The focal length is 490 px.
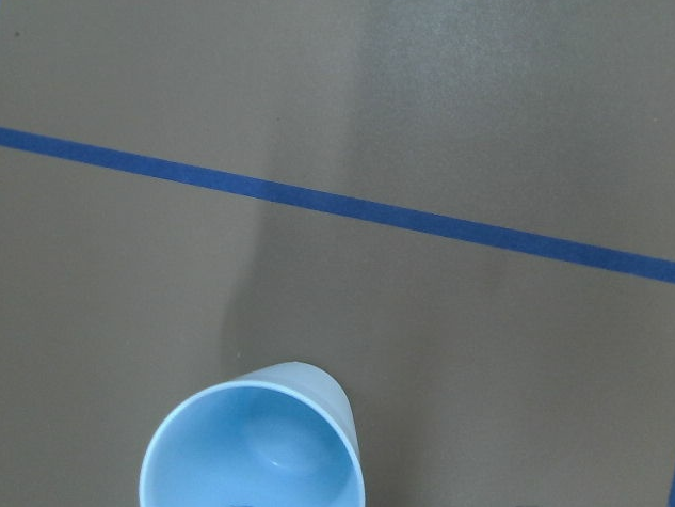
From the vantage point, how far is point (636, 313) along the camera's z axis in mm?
228

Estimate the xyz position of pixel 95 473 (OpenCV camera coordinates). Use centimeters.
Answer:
(-12.5, 11.4, 25.5)

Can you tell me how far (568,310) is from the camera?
231mm

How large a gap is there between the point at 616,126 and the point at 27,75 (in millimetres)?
299

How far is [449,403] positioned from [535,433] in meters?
0.04

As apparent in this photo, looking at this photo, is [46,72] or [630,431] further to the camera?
[46,72]

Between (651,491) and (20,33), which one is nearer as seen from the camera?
(651,491)

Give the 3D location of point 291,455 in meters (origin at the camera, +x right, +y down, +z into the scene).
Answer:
(-0.022, 0.097, 0.238)

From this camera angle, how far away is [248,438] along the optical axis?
235 millimetres

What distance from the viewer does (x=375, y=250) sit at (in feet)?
0.79

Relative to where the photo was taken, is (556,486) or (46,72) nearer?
(556,486)

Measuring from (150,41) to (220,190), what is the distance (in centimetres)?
8.6

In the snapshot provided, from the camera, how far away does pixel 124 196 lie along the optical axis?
0.25 metres

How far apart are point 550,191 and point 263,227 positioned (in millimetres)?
139

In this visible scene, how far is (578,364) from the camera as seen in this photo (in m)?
0.23

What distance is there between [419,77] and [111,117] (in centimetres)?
15.9

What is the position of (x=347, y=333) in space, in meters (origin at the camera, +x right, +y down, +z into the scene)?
(0.005, 0.039, 0.242)

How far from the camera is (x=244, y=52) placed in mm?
248

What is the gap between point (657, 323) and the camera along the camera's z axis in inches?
8.95

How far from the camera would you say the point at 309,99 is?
0.802 feet

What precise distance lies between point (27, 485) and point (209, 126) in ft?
0.69
